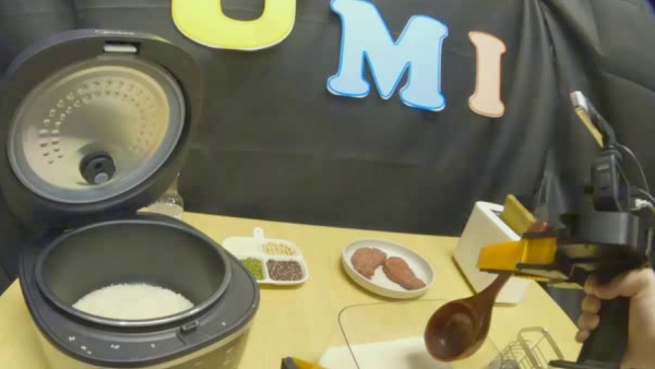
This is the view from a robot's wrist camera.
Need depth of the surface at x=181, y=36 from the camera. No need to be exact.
Looks like 718 millimetres.

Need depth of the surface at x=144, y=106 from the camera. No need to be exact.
Looks like 345 millimetres.

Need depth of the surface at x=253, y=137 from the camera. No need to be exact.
Looks like 862 millimetres.

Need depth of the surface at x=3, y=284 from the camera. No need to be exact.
Looks like 684 millimetres.

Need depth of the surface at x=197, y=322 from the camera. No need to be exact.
Looks like 254 millimetres.

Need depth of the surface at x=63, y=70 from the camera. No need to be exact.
Looks like 236 millimetres.

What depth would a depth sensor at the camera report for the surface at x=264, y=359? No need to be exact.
405 millimetres.

